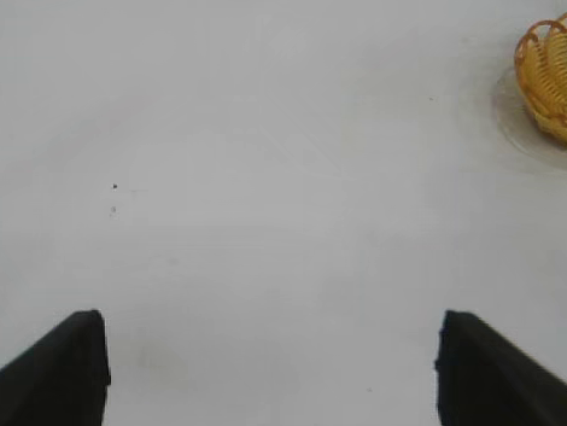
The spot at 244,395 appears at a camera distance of 34.8 centimeters.
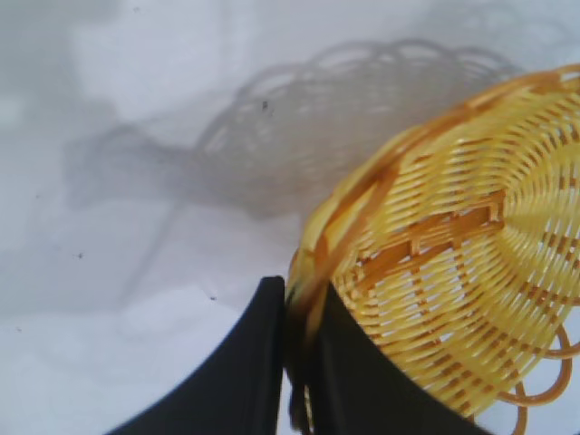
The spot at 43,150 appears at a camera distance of 16.1 centimeters.
